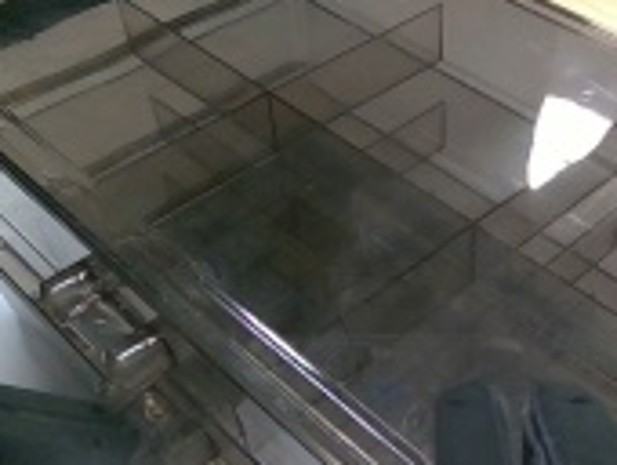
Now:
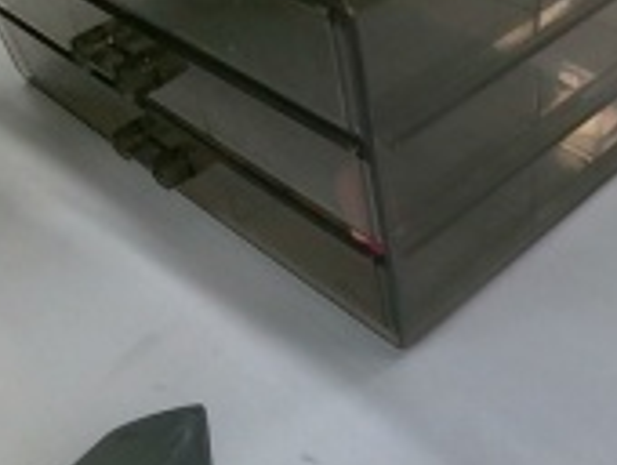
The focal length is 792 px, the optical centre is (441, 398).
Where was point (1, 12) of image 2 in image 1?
[0, 257]
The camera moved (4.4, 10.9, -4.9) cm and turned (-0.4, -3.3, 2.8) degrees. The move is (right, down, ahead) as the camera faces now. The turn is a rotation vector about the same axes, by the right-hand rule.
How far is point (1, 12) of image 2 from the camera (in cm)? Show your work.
Match in image 1: (0, 257)
Lens distortion: small
Corrected for the turn = (0, 257) rotated by (0.4, 3.3, -2.8) degrees = (51, 276)
Parallax in y = 276 − 12 = 264 px
Pixels from centre = 276 − 398 = -122 px
Depth = (focal length × move down − pixels from centre × move ahead) ÷ parallax = (792 × 10.9 − (-122) × (-4.9)) ÷ 264 = (8632.8 − 597.8) ÷ 264 = 8035 ÷ 264 = 30.4 cm
